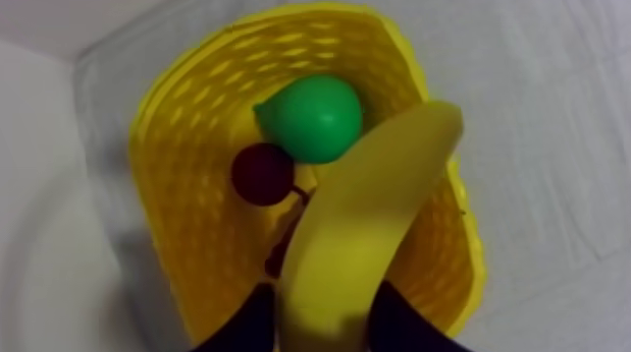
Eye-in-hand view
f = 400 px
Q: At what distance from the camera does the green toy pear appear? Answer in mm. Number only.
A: 275
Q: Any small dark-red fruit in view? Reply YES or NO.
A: YES
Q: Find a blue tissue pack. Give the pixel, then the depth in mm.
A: Not in frame
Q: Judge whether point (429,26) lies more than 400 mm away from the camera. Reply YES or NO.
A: NO
